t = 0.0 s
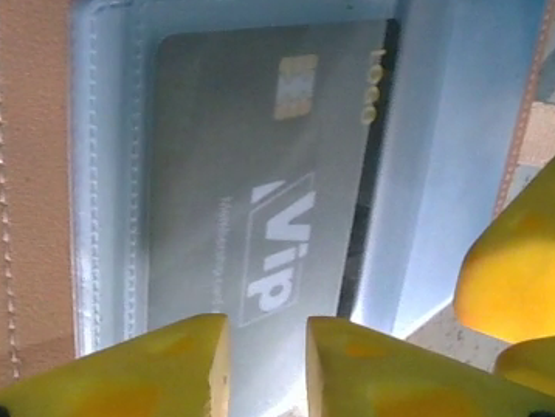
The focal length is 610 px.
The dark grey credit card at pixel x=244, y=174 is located 1.1 inches from the end effector's fingertips.
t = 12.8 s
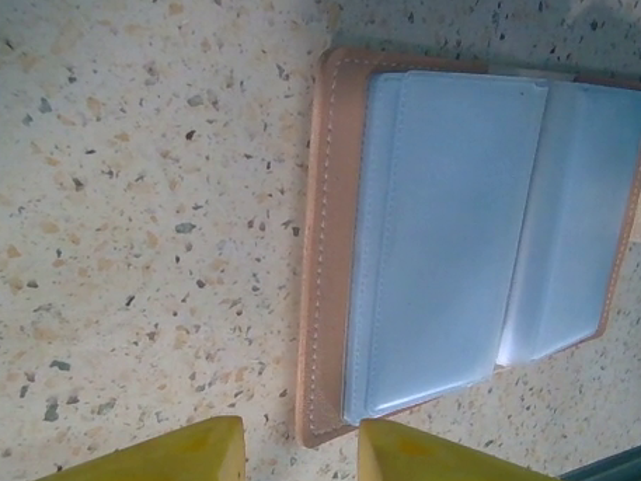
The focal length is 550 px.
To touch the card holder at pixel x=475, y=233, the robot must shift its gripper 2.0 inches to the right, 0.2 inches up and 3.0 inches forward.
